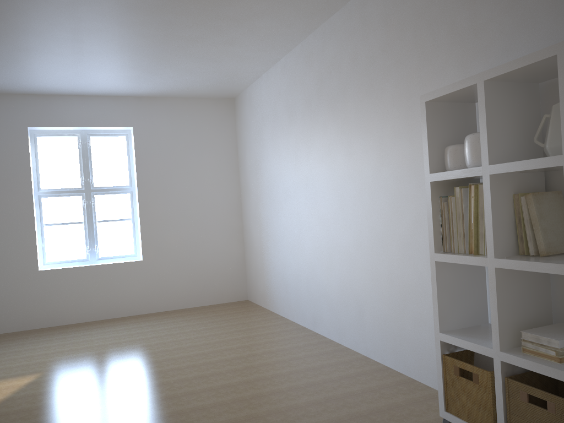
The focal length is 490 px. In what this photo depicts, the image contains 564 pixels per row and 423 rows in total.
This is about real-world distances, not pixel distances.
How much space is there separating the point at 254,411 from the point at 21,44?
3595 millimetres

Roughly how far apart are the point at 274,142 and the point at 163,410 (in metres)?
3.20

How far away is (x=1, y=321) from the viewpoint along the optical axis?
5681 millimetres

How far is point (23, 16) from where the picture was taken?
364 cm

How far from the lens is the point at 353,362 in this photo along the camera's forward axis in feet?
12.4

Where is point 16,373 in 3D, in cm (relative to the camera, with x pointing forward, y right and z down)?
(410, -223, 129)

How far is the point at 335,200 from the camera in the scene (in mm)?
4218

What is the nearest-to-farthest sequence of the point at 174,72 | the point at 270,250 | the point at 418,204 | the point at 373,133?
the point at 418,204
the point at 373,133
the point at 174,72
the point at 270,250

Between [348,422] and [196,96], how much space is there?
4.84 meters

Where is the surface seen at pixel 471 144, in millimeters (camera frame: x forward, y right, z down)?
(2278, 885, -351)

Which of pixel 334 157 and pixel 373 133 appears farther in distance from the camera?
pixel 334 157

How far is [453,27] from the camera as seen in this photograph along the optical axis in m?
2.76

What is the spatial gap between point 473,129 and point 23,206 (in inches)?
204

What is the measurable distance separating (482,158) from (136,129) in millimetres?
5016

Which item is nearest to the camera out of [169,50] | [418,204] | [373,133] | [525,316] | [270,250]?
[525,316]

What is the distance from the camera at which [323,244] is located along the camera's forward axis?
4.49 m

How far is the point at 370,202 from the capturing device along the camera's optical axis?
12.1 ft

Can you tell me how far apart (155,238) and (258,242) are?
1.35 meters

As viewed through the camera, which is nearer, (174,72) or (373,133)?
(373,133)

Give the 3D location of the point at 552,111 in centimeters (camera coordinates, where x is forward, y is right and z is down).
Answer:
(202, 112, -44)

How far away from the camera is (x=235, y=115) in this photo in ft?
22.1

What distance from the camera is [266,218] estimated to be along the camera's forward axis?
19.2ft

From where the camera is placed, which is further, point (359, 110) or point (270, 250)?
point (270, 250)
